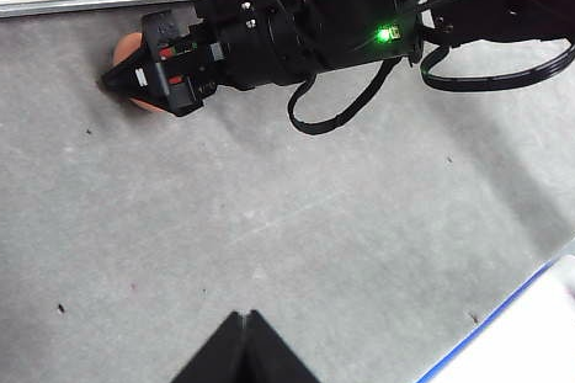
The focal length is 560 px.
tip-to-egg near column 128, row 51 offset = 3.2 in to the left; 1.1 in up; 11.4 in forward.
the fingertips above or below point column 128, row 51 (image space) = Below.
